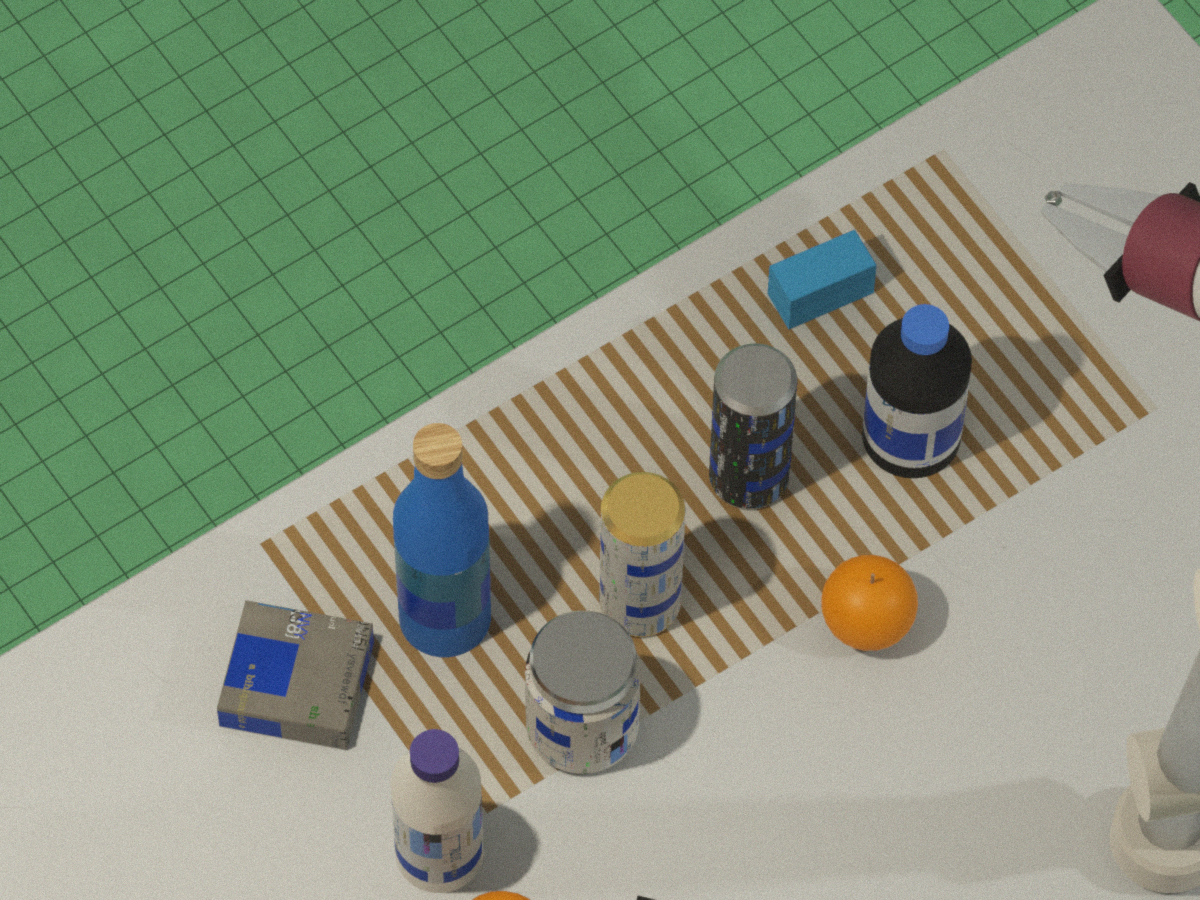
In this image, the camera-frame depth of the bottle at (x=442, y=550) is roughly 3.11 m.
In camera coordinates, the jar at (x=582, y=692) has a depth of 3.11 m.
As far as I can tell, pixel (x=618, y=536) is 3.13 m from the camera.
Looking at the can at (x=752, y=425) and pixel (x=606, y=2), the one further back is pixel (x=606, y=2).
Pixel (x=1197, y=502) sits 3.29 m from the camera.
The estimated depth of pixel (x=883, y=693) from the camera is 3.22 m.
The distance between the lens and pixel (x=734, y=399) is 3.17 m.
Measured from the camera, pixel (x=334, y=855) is 3.16 m away.
